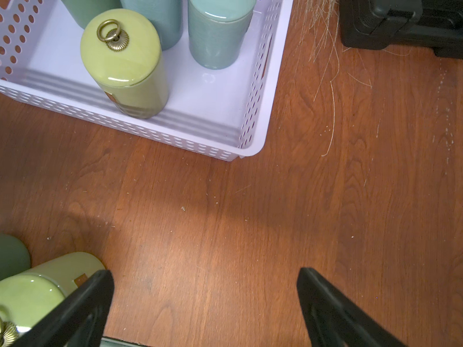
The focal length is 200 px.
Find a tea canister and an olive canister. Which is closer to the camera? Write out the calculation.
Tea canister: pixel (218, 19), depth ≈ 21.1 cm
Olive canister: pixel (121, 57), depth ≈ 18.5 cm
Comparison: 18.5 < 21.1
Closer: olive canister
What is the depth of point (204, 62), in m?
0.279
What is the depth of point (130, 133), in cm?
26.3
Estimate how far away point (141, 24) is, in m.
0.193
